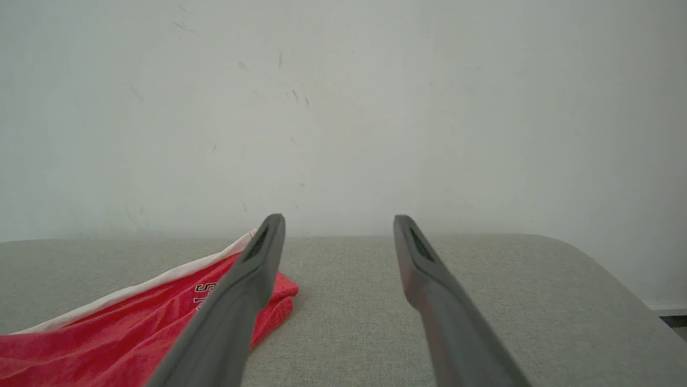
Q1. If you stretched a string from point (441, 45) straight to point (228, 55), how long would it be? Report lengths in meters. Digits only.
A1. 0.326

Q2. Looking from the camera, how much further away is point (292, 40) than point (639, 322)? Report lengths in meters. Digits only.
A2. 0.132

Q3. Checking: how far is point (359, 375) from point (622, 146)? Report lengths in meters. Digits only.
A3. 0.566

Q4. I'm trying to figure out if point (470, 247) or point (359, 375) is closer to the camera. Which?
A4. point (359, 375)

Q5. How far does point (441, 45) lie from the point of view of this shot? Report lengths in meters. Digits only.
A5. 0.417

